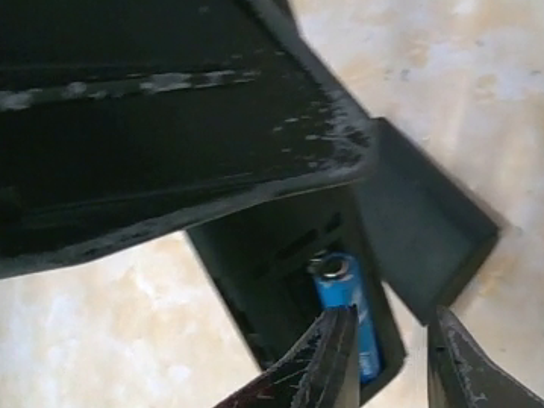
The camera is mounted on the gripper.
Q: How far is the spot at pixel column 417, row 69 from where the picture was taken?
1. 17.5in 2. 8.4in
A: 2
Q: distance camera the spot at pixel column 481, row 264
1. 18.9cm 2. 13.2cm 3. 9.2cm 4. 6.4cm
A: 1
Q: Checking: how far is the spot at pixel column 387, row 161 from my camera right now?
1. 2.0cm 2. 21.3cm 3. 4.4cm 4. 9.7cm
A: 2
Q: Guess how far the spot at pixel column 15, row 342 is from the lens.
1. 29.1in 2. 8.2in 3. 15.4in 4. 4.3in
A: 3
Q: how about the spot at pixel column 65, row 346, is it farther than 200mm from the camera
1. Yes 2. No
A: 1
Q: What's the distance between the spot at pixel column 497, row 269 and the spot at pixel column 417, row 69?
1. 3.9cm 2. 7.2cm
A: 2
